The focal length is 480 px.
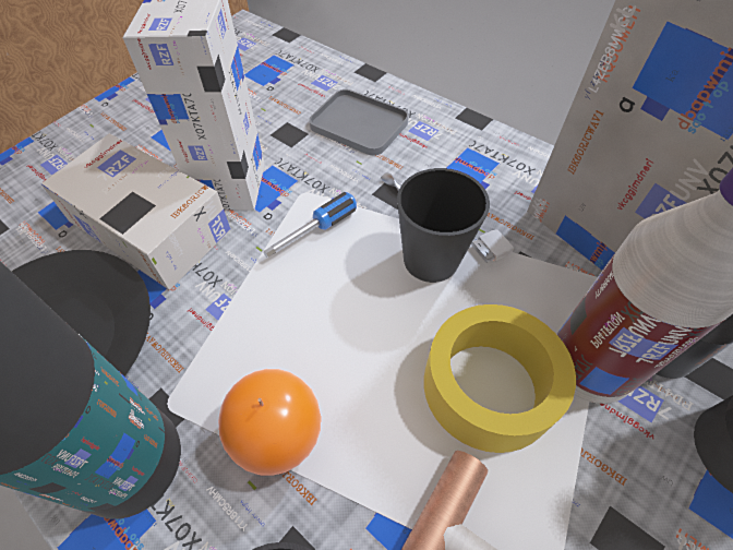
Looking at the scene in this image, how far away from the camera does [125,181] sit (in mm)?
472

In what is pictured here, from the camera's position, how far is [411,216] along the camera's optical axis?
46.9 centimetres

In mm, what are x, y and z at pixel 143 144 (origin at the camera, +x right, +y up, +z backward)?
(-288, 168, -594)

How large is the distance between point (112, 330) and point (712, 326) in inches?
18.43

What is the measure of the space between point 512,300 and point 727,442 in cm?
18.1

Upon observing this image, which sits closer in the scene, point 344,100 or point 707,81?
point 707,81

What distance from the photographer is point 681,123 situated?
14.11 inches

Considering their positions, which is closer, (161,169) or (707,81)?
(707,81)

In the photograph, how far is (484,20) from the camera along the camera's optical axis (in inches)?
85.17

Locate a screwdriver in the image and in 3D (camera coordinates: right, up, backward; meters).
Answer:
[320, 219], at (-0.050, 0.057, -0.496)

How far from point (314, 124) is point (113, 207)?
0.26 m

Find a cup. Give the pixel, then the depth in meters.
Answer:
(439,212), 0.476 meters

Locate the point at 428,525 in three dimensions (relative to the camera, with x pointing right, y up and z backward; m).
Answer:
(0.041, -0.172, -0.337)

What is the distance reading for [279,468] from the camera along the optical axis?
0.34 m

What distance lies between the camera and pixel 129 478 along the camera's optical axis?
311 mm

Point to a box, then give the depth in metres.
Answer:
(200, 94), 0.406 metres

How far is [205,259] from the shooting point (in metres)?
0.49

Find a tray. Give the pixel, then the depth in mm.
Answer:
(359, 121), 610 mm

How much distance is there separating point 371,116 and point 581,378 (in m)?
0.39

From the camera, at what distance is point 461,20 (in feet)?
7.11

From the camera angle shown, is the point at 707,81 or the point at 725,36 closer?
the point at 725,36
